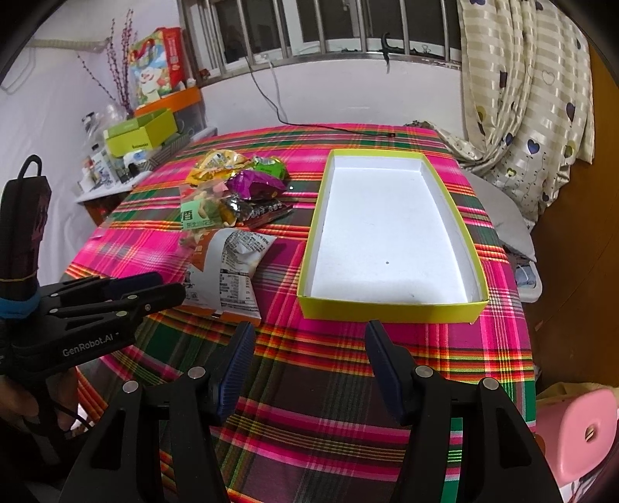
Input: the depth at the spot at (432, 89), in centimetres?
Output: 55.5
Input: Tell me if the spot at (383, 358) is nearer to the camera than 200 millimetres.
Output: Yes.
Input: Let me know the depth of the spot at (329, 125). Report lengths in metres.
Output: 0.573
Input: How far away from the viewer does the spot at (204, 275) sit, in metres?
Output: 0.185
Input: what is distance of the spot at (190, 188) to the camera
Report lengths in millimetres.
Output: 268
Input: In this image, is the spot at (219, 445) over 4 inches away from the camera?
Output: Yes.
